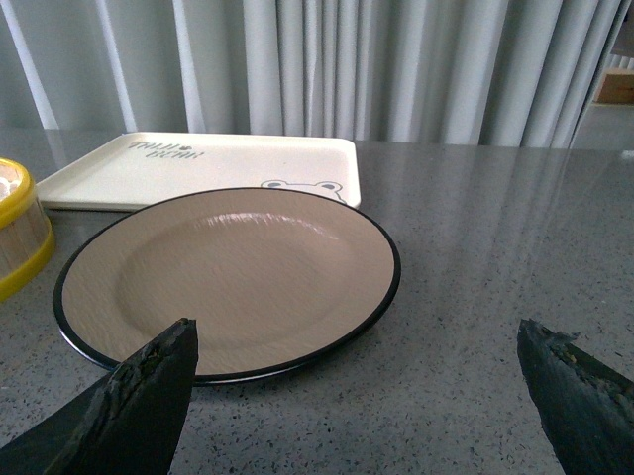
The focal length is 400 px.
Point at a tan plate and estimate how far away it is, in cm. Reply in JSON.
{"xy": [282, 274], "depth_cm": 30.5}
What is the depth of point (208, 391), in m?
0.232
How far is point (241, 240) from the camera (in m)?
0.338
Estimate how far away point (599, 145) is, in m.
0.690
